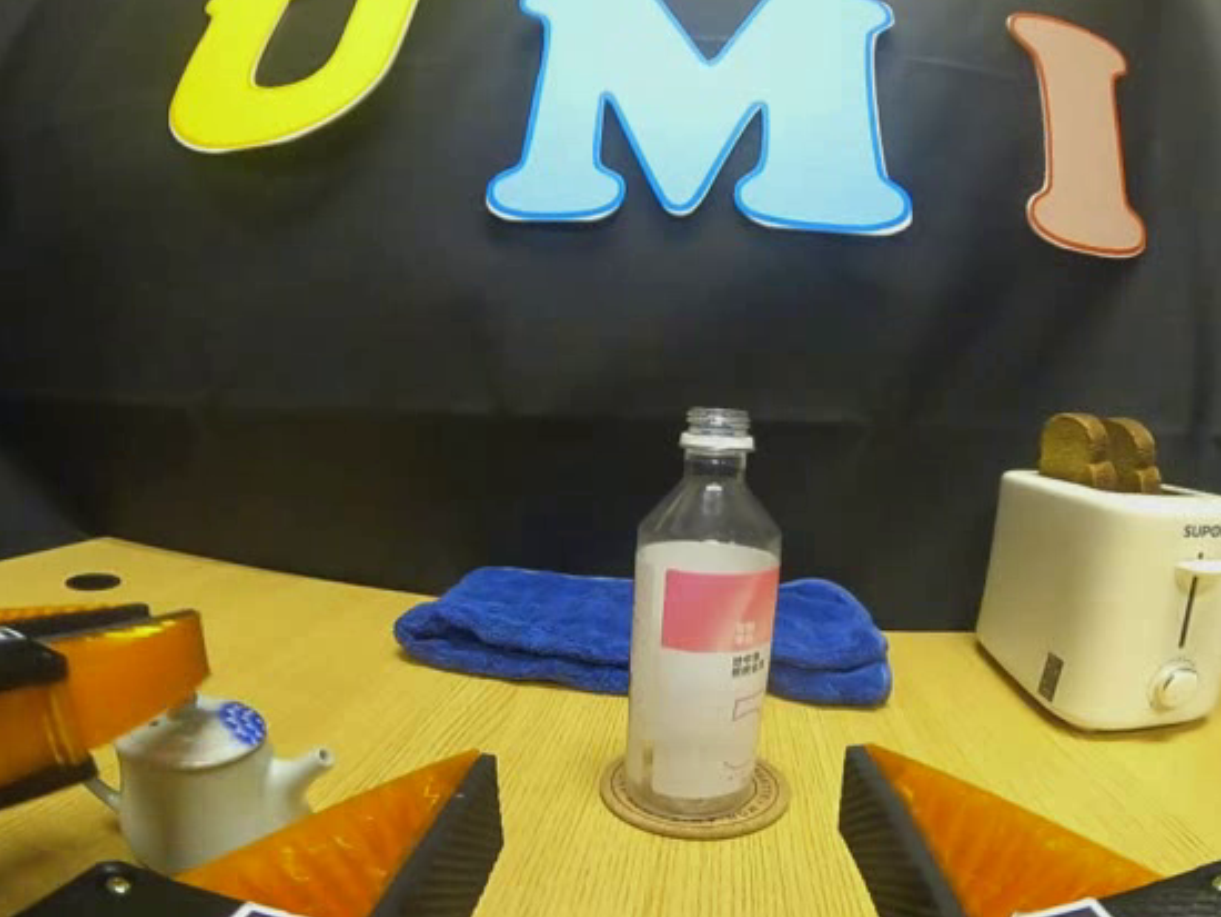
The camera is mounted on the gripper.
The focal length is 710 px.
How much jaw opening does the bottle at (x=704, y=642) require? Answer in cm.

5.1

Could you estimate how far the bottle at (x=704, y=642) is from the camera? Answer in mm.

248

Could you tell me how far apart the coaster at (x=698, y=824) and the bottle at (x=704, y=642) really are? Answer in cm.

10.0

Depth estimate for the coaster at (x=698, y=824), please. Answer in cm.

26.1

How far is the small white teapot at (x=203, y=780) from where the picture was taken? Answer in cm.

16.4

